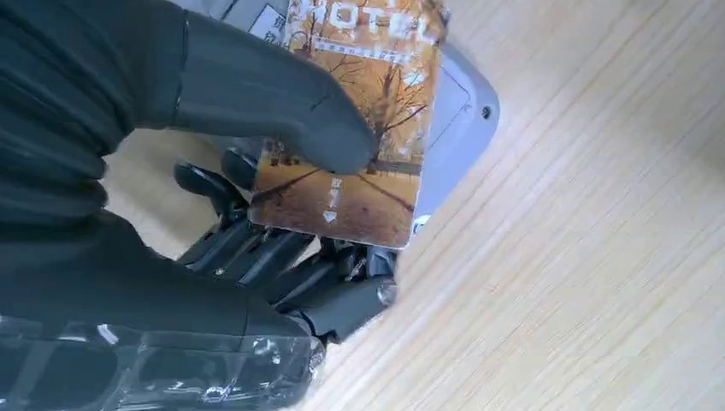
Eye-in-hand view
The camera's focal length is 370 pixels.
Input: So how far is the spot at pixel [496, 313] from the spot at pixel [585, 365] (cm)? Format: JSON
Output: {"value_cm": 6.3}
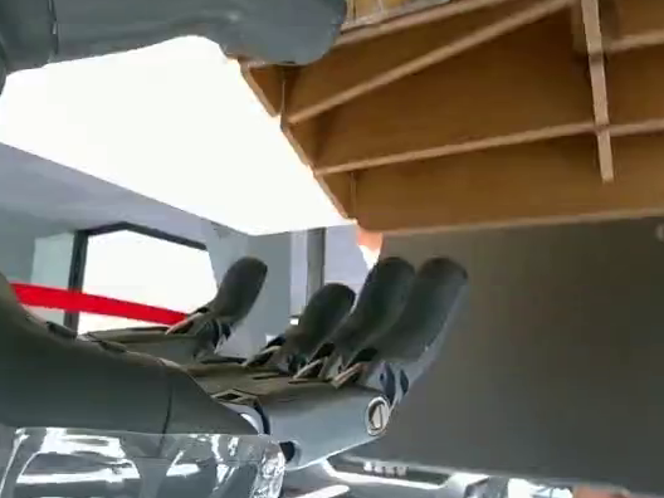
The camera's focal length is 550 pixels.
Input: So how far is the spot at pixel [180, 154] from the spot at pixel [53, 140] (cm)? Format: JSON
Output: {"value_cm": 10.8}
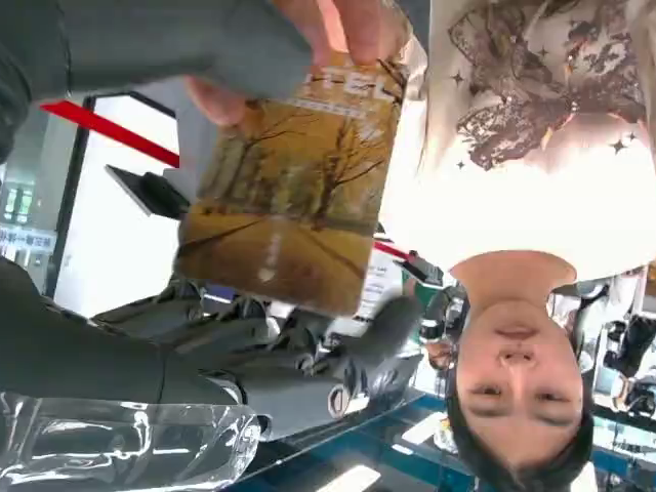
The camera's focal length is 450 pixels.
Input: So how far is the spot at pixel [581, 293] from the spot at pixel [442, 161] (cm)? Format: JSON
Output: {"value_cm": 157.4}
